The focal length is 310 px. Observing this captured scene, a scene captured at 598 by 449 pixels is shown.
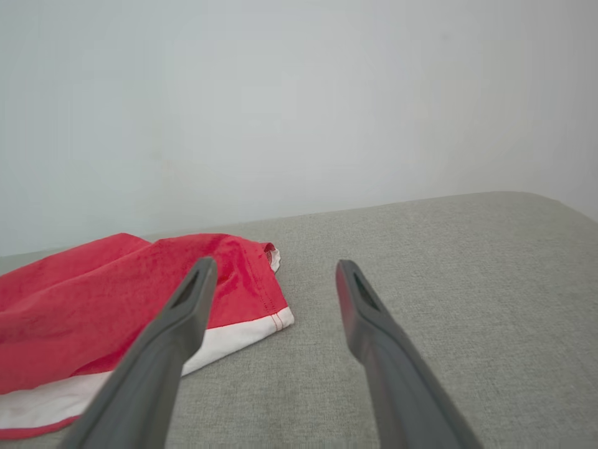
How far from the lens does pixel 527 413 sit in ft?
0.56

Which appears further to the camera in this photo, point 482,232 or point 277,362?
point 482,232

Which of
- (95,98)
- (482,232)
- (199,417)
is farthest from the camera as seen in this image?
(95,98)

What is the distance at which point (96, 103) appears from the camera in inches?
21.32

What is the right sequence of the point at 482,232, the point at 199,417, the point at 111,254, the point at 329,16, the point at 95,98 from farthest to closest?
the point at 95,98 > the point at 329,16 > the point at 482,232 > the point at 111,254 > the point at 199,417

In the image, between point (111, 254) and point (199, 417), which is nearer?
point (199, 417)

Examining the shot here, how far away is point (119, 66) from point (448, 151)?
2.008 ft

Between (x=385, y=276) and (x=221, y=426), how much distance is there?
0.589ft

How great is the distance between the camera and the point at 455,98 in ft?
1.76

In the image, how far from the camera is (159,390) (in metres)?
0.06

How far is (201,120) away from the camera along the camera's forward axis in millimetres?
557

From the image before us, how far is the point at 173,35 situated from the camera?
1.606 ft

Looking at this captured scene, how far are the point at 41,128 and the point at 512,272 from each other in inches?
31.03

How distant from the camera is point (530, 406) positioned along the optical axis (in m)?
0.17

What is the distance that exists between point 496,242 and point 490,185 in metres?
0.35

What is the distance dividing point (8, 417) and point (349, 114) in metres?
0.57

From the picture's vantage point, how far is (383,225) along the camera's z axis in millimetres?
381

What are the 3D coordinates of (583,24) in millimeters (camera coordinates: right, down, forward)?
(450, -315, 480)

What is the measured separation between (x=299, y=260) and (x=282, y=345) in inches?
4.27

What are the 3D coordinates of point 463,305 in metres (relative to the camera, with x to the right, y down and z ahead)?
(0.128, 0.064, 0.247)

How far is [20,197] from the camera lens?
25.07 inches

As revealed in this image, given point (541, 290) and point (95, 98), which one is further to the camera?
point (95, 98)

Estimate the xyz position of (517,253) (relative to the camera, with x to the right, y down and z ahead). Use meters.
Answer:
(0.209, 0.028, 0.302)
